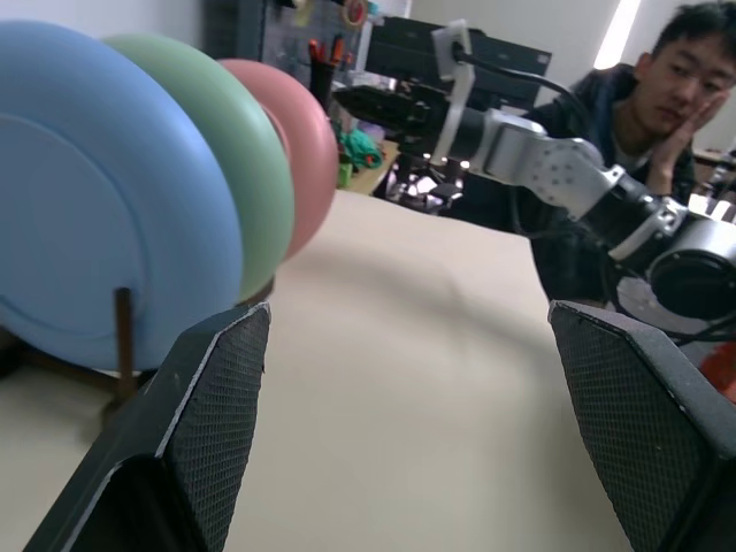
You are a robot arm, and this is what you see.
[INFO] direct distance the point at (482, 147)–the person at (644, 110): 0.694 metres
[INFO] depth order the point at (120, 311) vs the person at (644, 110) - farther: the person at (644, 110)
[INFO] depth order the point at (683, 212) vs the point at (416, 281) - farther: the point at (416, 281)
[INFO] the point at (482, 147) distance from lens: 0.409 metres
